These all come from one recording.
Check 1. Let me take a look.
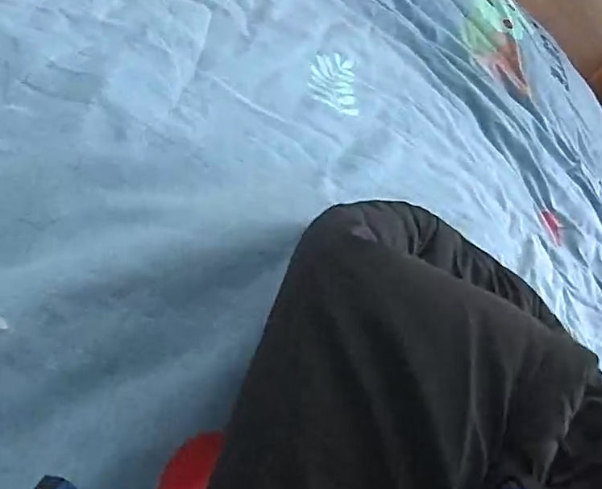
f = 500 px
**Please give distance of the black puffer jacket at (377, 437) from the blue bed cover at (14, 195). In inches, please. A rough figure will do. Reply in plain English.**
About 7 inches.

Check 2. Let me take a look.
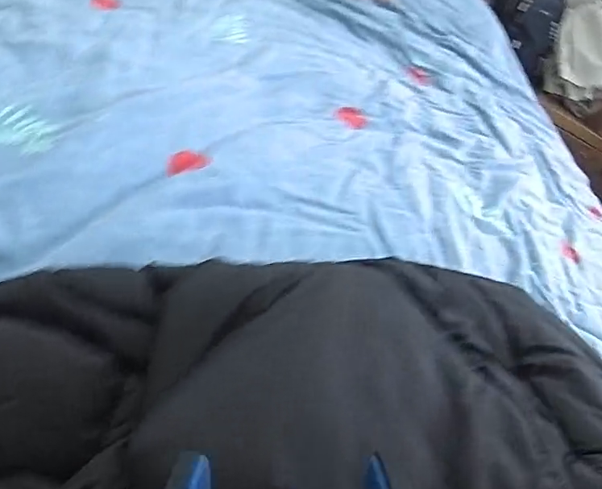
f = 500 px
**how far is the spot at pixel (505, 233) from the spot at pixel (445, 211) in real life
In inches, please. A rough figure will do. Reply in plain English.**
4 inches

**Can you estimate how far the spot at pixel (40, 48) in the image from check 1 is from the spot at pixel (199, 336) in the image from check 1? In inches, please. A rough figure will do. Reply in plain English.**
Around 8 inches, point to point.

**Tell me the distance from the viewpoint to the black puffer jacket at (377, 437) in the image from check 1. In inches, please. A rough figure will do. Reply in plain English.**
About 4 inches from the camera.

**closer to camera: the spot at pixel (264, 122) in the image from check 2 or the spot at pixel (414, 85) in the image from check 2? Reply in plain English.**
The closer one is the spot at pixel (264, 122) in the image from check 2.

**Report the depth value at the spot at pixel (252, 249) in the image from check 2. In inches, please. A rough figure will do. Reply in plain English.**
17 inches or so.

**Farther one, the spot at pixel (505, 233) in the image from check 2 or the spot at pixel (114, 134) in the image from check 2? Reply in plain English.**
Farther: the spot at pixel (505, 233) in the image from check 2

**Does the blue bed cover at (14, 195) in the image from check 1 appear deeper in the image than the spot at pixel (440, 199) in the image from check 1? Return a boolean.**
False

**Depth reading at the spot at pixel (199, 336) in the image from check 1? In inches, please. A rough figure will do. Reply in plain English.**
8 inches or so.

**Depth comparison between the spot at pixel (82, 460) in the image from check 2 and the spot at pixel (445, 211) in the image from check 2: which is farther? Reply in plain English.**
My answer is the spot at pixel (445, 211) in the image from check 2.

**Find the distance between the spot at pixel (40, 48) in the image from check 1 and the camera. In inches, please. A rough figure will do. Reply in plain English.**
It's about 10 inches away.

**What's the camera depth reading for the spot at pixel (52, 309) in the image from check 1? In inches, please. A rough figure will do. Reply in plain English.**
Looks like 7 inches.

